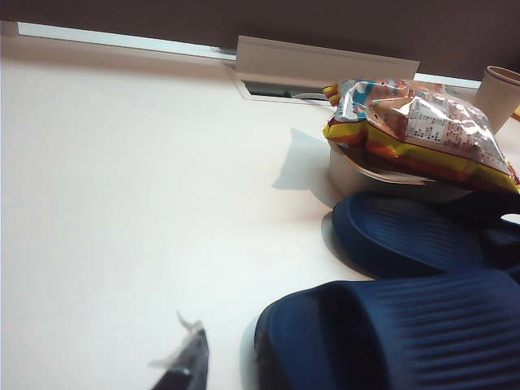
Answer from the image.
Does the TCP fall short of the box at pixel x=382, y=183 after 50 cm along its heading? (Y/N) N
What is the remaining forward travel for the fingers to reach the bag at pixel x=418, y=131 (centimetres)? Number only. 24.5
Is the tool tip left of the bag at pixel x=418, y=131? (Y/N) Y
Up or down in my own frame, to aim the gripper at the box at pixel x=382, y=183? down
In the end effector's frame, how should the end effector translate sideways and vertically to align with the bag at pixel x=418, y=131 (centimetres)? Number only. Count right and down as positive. [13.9, 2.7]
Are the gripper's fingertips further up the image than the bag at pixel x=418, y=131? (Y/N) N
